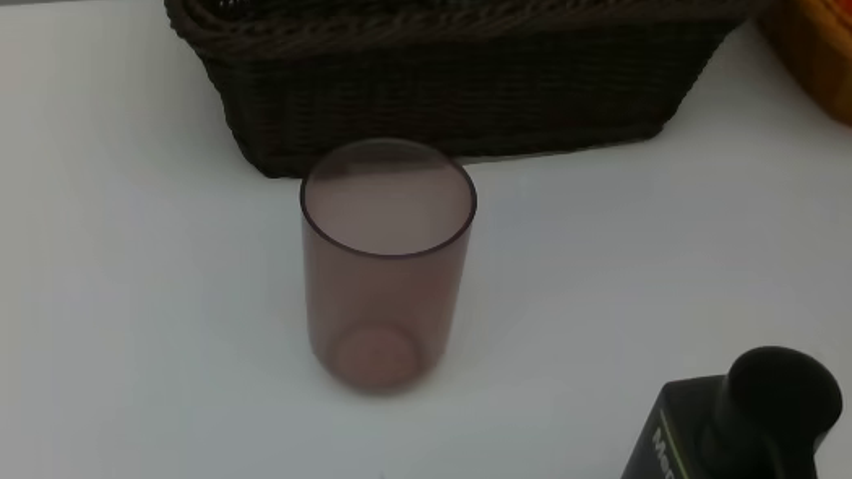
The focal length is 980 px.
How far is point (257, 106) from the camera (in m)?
0.47
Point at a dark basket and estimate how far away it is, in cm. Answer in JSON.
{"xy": [463, 73], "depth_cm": 47.1}
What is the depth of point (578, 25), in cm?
44.5
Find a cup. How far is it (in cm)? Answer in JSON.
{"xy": [385, 258], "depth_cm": 35.0}
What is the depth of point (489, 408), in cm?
42.8
